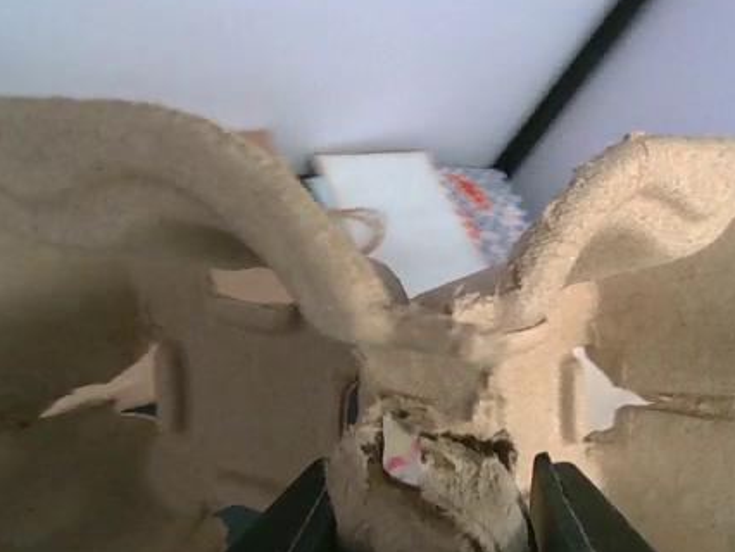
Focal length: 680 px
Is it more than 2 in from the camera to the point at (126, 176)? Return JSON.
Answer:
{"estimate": true}
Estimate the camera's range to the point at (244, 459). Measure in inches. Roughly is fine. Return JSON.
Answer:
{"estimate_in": 5}
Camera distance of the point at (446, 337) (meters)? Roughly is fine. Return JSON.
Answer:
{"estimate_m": 0.08}
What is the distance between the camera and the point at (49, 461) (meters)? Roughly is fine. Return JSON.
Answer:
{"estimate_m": 0.13}
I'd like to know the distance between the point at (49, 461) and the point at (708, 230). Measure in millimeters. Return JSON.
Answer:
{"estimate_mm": 127}
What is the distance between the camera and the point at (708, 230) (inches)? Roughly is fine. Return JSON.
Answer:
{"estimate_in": 4}
